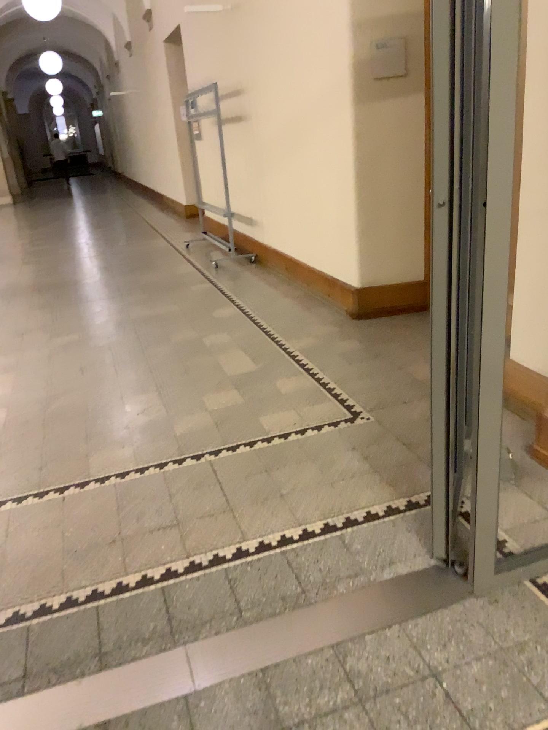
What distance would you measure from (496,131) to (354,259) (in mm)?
2706

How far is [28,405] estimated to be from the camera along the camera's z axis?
3.34 m

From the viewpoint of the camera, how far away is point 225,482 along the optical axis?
2447 millimetres

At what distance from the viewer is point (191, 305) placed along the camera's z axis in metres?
4.91

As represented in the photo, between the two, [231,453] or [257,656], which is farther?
[231,453]

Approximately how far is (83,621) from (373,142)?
3.26 metres

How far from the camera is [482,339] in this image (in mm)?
1497

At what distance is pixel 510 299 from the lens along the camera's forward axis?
1.49 m

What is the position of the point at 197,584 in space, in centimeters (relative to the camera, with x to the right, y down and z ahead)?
(-24, 71, 189)

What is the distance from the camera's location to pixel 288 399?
10.3 feet

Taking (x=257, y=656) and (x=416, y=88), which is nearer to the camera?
(x=257, y=656)

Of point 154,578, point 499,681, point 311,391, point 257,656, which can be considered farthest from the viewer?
point 311,391

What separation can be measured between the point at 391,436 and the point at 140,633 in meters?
1.36

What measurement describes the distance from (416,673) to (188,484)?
1.20 meters

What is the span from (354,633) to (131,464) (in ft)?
4.36

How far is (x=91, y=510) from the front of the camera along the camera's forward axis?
2336 millimetres

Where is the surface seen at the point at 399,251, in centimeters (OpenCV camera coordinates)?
(87, -73, 418)

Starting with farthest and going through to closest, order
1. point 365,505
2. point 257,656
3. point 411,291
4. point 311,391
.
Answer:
1. point 411,291
2. point 311,391
3. point 365,505
4. point 257,656

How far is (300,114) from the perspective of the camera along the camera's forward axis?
463 cm

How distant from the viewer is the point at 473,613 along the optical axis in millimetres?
1684

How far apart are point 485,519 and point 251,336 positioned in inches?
102

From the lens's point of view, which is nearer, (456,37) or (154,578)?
(456,37)

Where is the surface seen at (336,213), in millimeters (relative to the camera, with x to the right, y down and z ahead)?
(459, -1026, 4348)
